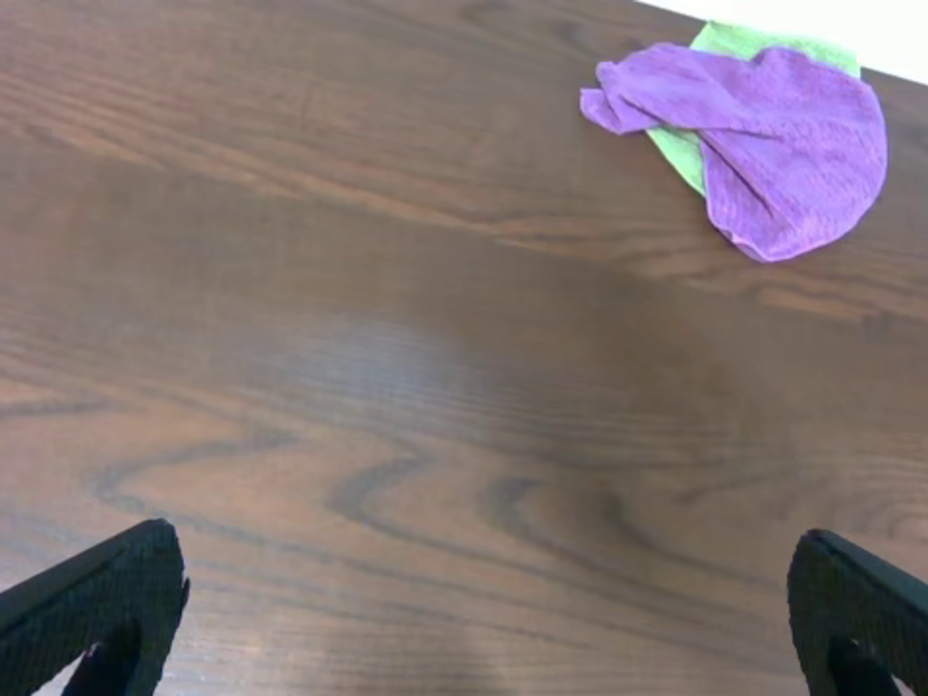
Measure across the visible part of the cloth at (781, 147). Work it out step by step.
Actual span ≈ 23.7 cm
Edge pixels: (660, 44), (860, 215)
Span in pixels = √((860 - 660)² + (215 - 44)²) = 263 px
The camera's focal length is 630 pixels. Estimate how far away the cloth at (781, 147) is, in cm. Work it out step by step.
Distance = focal length × actual span / span in pixels = 630 × 23.7 / 263 = 56.8 cm
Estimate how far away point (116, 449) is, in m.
0.36
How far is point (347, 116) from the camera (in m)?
0.51
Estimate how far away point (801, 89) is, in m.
0.59
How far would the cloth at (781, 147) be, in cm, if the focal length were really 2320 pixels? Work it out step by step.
Distance = focal length × actual span / span in pixels = 2320 × 23.7 / 263 = 209.1 cm
